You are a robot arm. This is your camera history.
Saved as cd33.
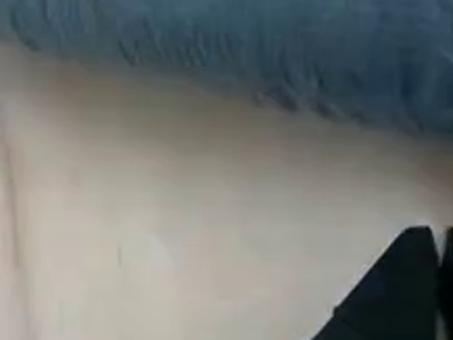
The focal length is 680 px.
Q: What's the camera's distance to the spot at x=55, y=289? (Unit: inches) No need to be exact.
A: 5
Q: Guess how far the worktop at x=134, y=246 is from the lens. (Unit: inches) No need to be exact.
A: 5
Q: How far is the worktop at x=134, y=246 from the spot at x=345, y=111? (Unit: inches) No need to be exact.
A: 2
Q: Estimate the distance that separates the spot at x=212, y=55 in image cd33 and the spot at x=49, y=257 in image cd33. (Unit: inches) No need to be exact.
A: 2
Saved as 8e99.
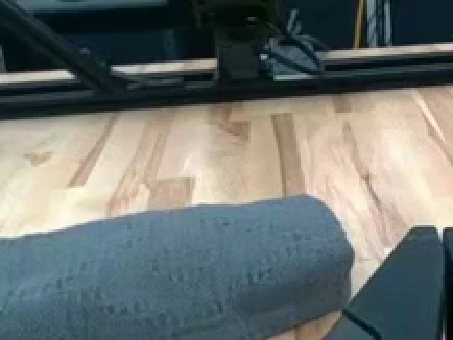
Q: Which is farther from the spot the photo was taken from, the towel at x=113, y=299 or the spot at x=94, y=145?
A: spot at x=94, y=145
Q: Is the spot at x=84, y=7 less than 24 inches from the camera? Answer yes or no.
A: no
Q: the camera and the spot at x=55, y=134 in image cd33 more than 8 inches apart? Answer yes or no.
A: no
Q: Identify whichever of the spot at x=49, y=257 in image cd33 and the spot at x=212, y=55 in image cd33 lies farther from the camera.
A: spot at x=49, y=257 in image cd33
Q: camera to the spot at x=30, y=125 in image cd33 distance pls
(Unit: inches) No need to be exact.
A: 6
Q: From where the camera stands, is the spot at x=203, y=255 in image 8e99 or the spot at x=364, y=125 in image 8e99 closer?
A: spot at x=203, y=255 in image 8e99
